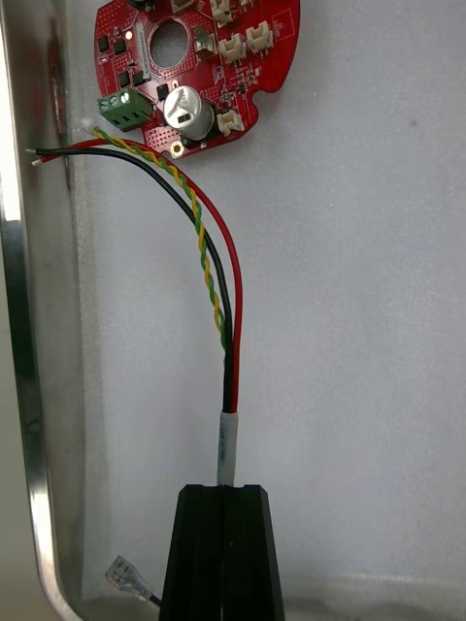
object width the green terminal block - 0.8 in
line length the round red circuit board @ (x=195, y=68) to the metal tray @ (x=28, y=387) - 5.9 in
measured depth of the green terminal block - 6.1 in
